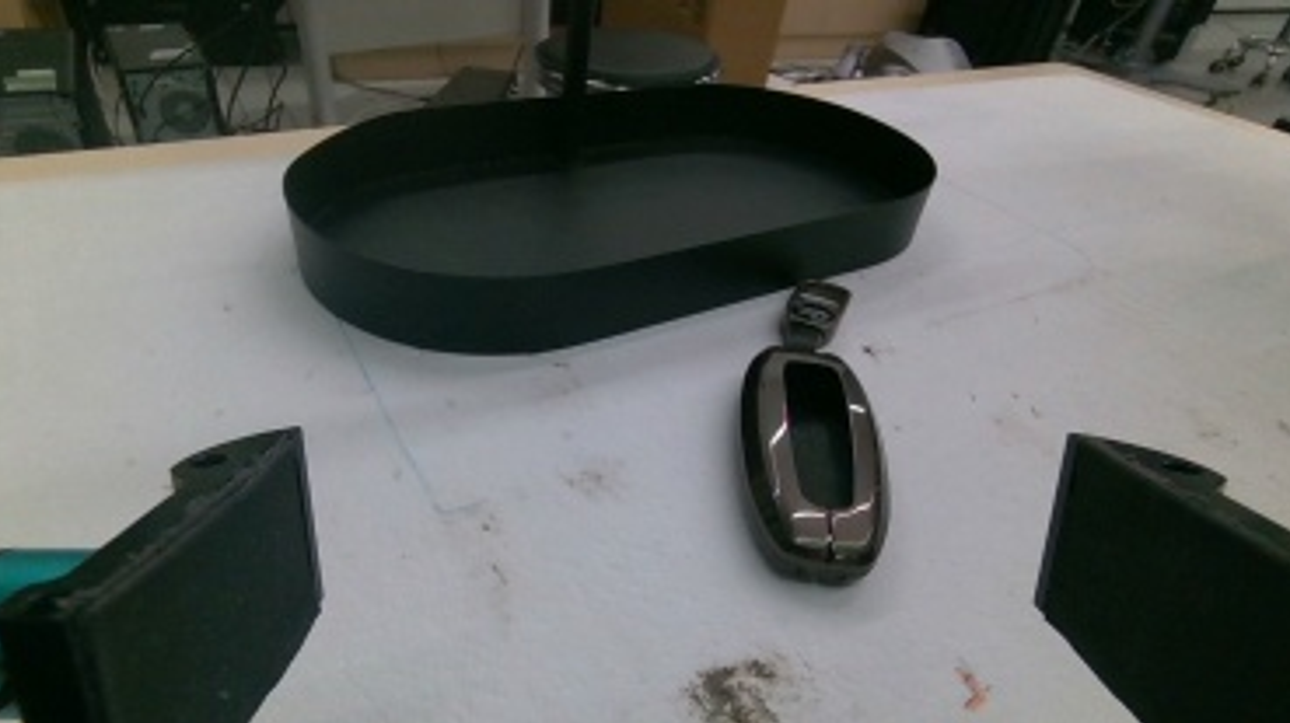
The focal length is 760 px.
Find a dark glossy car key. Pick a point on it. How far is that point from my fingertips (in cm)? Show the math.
Where the fingertips would meet: at (666, 469), depth ~ 11.4 cm
Dark glossy car key: at (809, 434), depth ~ 22.2 cm
Forward = object depth - fingertip depth = 22.2 - 11.4 = 10.8 cm
Right of the fingertips ~ 5.1 cm
Down from the fingertips ~ -0.3 cm
Total distance = sqrt(forward**2 + right**2 + down**2) = sqrt(10.8**2 + 5.1**2 + (-0.3)**2) = 11.9 cm
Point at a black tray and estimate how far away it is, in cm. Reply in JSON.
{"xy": [533, 225], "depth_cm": 33.6}
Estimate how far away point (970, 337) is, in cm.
29.8
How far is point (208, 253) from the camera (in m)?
0.30
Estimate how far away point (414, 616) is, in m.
0.18
